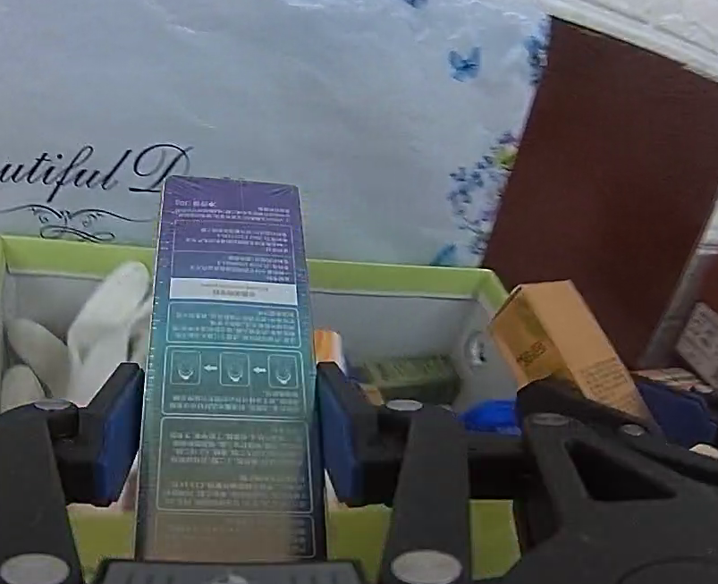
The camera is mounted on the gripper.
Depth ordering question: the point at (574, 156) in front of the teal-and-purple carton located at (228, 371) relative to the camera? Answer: no
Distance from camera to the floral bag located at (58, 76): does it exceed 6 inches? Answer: yes
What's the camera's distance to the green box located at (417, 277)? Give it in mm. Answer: 383 millimeters
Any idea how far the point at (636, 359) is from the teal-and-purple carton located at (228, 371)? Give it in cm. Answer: 47.5 centimeters
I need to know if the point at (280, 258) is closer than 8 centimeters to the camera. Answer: no
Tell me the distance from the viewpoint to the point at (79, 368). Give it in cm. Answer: 29.9 centimeters
